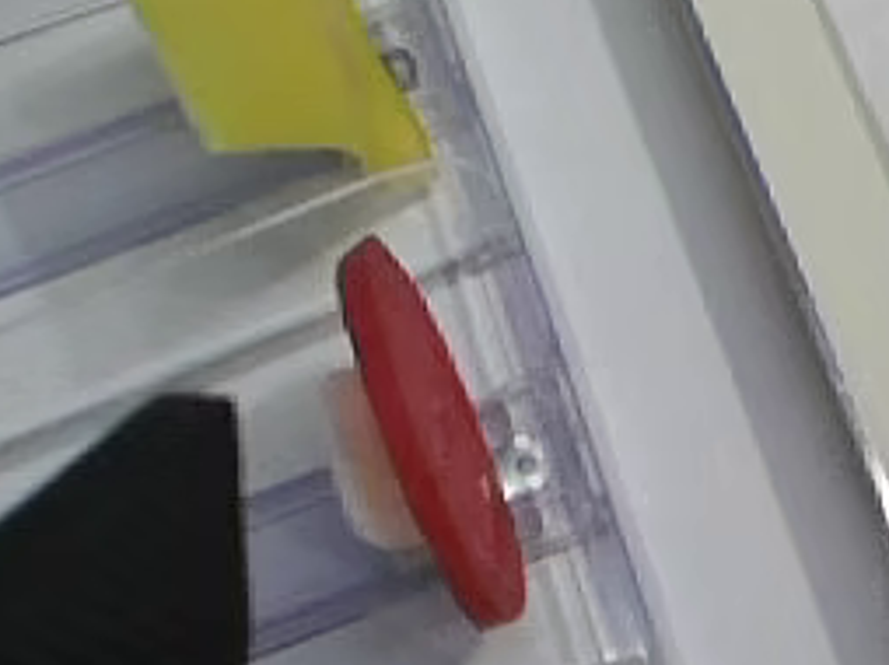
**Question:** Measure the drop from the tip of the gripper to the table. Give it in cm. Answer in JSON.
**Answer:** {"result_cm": 26.5}

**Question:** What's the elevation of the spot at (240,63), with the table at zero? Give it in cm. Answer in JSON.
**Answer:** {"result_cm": 7.5}

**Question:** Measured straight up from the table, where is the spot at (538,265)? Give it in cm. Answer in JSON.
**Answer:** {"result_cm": 0.0}

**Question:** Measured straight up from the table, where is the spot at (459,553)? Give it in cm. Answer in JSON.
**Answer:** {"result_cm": 6.4}

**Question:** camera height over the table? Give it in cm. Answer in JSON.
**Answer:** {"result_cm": 38.6}

